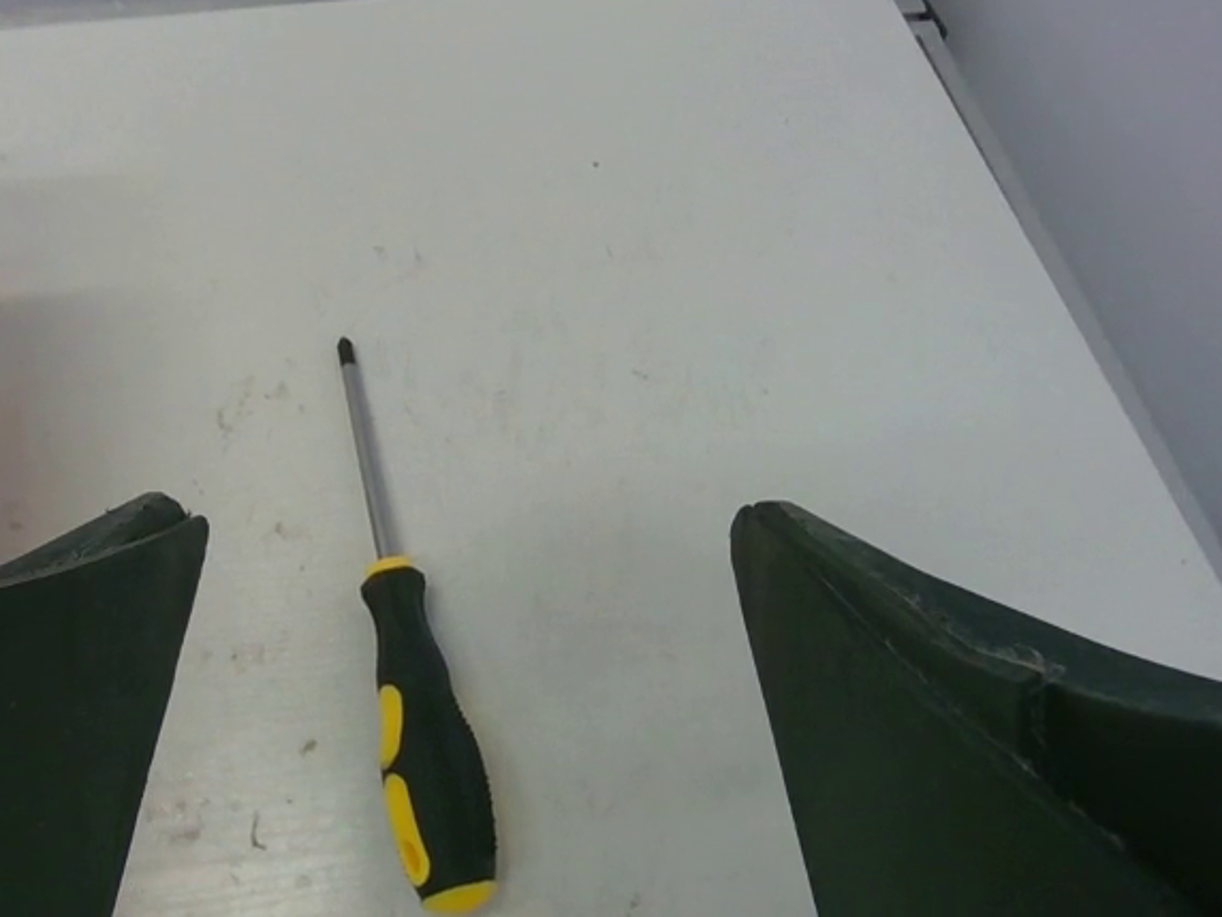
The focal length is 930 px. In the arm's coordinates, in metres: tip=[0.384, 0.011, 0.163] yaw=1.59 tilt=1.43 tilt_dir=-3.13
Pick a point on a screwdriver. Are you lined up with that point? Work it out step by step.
Screwdriver: at (392, 608)
Spot straight below the gripper: (473, 723)
Error right in the picture ≈ -0.025 m
Error up in the picture ≈ 0.035 m
Picture right, in the arm's axes = (cos(yaw), sin(yaw)) = (cos(1.59), sin(1.59)) = (-0.019, 1.000)
Picture up, in the arm's axes = (-sin(yaw), cos(yaw)) = (-1.000, -0.019)
Move = error right · picture right + error up · picture up = -0.025 · (-0.019, 1.000) + 0.035 · (-1.000, -0.019) = (-0.035, -0.026) m
Goal = tip + move = (0.384, 0.011) + (-0.035, -0.026) = (0.349, -0.015) m
Length of the move = √((-0.035)² + (-0.026)²) = 0.044 m
Lined up (within 0.02 m)? 0.044 ≥ 0.02, so no
